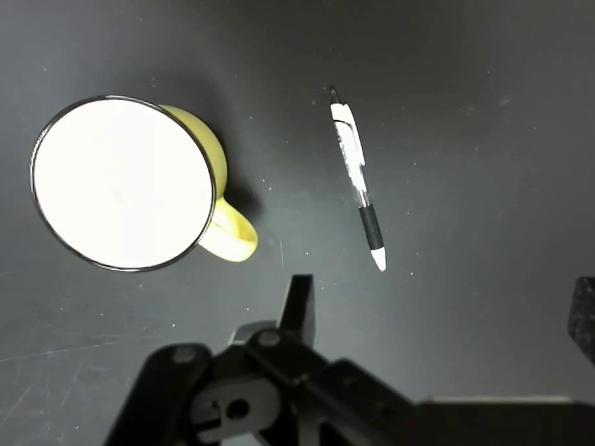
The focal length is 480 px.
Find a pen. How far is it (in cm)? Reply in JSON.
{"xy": [340, 110], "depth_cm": 34.1}
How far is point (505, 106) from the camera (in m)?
0.357
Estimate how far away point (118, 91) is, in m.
0.324
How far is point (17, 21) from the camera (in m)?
0.306
